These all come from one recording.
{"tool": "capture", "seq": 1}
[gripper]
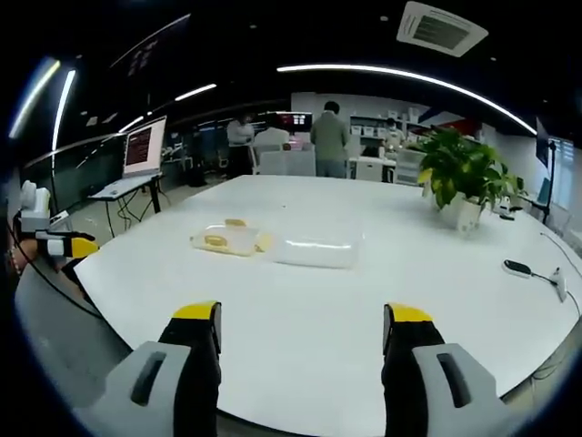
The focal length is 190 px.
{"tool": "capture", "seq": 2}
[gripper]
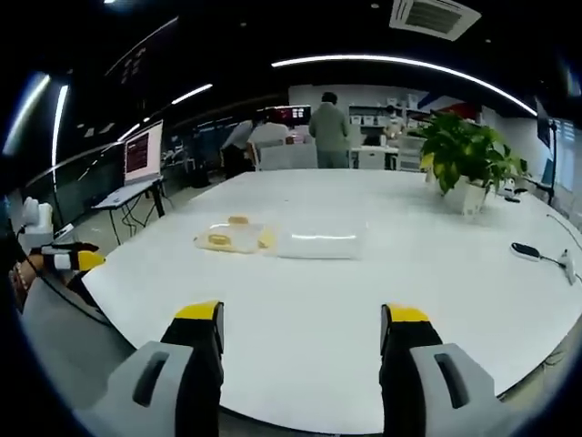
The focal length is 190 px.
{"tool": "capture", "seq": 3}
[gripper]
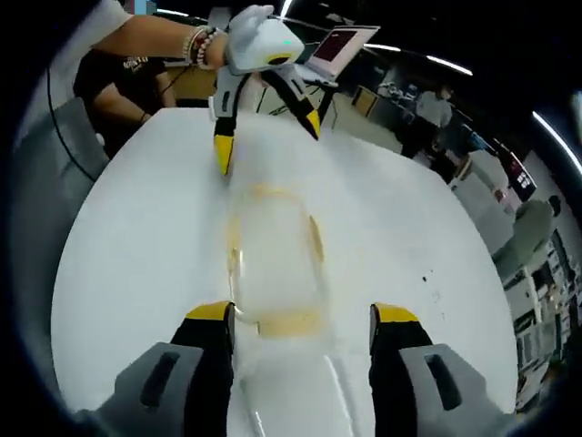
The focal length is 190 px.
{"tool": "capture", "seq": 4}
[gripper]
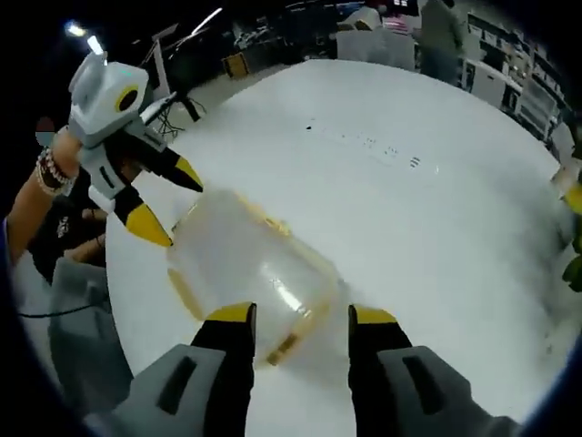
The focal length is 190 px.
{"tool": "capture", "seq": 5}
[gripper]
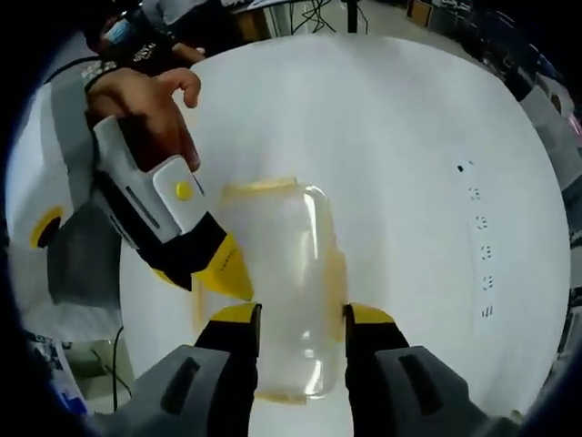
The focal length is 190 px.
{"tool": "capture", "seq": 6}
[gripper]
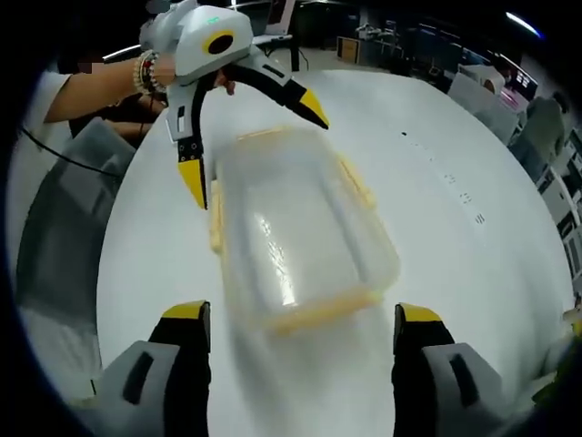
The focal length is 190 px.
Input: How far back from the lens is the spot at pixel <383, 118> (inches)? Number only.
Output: 13.4
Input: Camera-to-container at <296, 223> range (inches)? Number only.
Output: 8.3
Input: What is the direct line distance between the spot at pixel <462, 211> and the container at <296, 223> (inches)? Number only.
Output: 9.8
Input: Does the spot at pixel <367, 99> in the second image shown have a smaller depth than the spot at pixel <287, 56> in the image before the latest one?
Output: No.
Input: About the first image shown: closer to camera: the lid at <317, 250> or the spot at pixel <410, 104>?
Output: lid at <317, 250>
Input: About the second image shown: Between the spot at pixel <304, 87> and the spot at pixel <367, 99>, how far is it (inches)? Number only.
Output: 75.1
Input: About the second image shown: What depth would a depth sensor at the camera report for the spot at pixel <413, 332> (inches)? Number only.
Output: 2.7
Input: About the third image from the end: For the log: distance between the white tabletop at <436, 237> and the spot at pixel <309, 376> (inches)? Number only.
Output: 8.5
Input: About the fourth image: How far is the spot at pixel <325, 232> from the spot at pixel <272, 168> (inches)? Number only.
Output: 6.0
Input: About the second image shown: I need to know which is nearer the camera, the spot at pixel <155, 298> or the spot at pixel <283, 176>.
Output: spot at pixel <155, 298>
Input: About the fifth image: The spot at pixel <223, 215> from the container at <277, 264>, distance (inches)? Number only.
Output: 3.7
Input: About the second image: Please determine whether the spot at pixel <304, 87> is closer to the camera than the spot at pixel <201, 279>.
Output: No.
